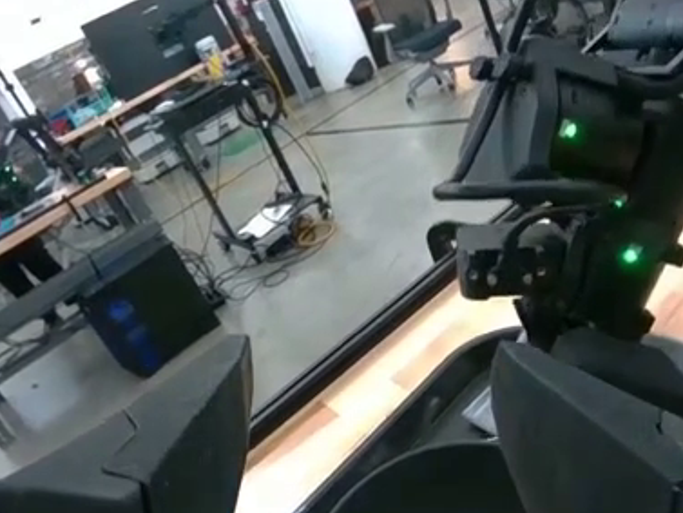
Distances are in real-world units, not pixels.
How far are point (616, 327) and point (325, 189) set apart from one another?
3.57 m

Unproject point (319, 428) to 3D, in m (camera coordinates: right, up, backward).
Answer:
(-0.020, -0.156, -0.529)

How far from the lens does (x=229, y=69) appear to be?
2840 mm

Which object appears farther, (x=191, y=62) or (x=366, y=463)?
(x=191, y=62)

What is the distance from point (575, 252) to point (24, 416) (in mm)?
3315

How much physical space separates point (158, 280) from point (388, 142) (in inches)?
89.08

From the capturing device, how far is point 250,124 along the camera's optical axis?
10.981 feet

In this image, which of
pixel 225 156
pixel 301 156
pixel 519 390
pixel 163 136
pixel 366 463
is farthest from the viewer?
pixel 225 156

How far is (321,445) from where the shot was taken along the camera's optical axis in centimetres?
50.8

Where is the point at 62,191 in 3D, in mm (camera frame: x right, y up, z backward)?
(-1324, 310, -2720)

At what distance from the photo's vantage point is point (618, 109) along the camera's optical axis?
27.6 centimetres

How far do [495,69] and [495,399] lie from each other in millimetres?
226

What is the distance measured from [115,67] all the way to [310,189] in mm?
1645

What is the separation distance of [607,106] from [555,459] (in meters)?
0.23

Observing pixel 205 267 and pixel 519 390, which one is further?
pixel 205 267

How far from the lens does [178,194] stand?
4.69m

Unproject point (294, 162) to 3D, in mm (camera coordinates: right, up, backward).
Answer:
(-363, 717, -4462)

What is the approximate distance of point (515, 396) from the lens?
0.10 m

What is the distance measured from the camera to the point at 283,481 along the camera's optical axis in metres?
0.49

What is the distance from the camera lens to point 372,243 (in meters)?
3.07

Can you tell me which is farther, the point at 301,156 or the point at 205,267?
the point at 301,156

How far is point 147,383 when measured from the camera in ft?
9.00

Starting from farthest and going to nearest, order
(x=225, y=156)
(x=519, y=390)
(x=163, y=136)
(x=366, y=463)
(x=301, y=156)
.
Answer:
(x=225, y=156) > (x=301, y=156) > (x=163, y=136) > (x=366, y=463) > (x=519, y=390)
